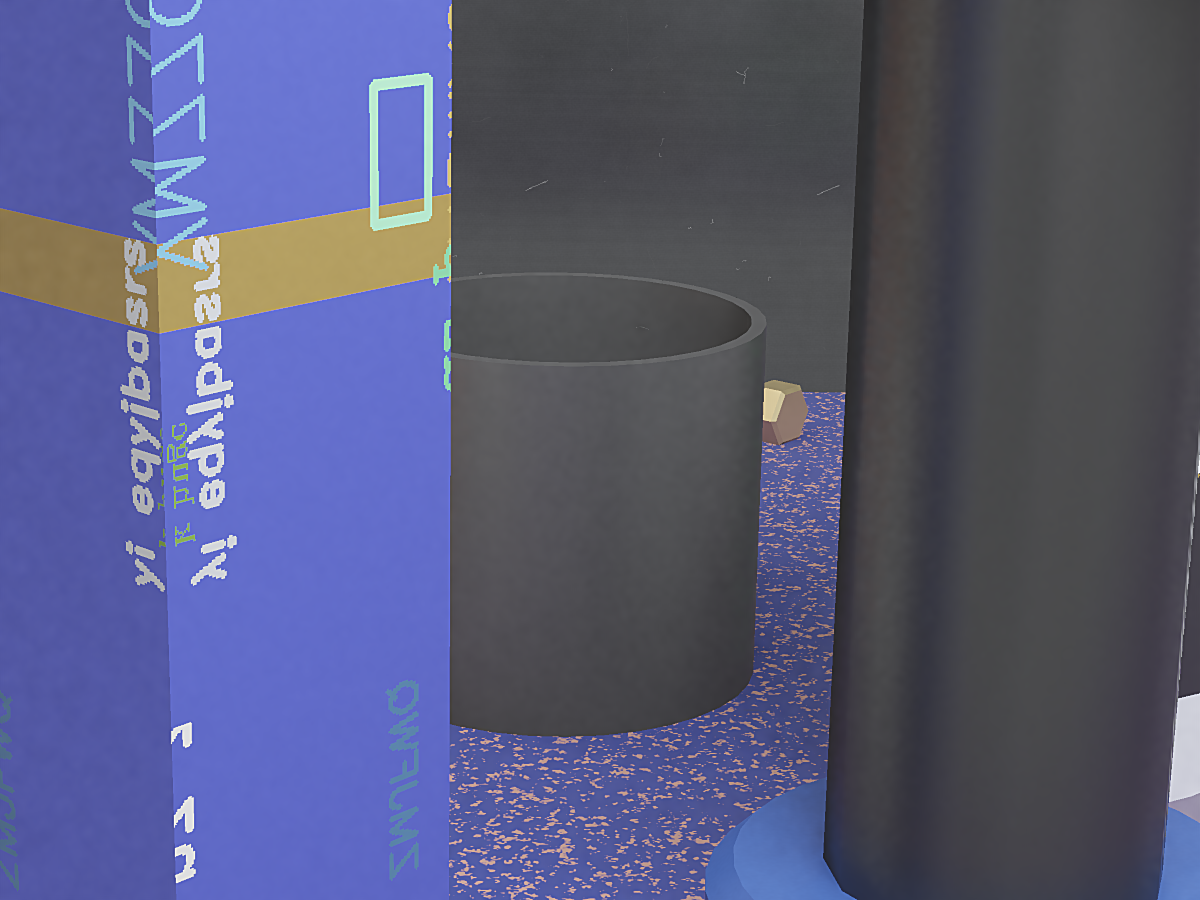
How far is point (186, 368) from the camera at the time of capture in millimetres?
251

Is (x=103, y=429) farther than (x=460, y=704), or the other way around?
(x=460, y=704)

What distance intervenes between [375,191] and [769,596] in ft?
1.080

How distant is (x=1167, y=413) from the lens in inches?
12.94

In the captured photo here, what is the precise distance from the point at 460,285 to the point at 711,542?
89mm

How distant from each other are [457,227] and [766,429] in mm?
292

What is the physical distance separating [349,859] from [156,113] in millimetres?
90

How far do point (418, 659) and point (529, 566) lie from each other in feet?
0.674

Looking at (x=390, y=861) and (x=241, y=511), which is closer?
(x=241, y=511)

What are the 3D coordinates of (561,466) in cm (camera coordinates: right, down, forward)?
(-0.7, 0.3, 48.4)

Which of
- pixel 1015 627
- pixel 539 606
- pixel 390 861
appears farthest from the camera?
pixel 539 606

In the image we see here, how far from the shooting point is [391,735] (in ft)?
0.932

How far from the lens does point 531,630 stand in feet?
1.621

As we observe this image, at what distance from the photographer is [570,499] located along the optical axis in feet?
1.596

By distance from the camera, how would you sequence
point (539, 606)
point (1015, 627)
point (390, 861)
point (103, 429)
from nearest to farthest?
point (103, 429) → point (390, 861) → point (1015, 627) → point (539, 606)

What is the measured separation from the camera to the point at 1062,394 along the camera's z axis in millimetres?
322

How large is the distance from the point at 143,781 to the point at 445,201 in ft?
0.228

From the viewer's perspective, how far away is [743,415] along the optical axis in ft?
1.654

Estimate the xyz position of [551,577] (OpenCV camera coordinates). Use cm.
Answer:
(-0.9, 2.5, 49.1)

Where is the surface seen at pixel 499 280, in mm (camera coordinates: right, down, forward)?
(-22, -37, 554)

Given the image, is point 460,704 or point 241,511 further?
point 460,704

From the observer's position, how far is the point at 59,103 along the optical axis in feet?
0.823

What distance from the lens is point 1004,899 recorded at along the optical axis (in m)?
0.342
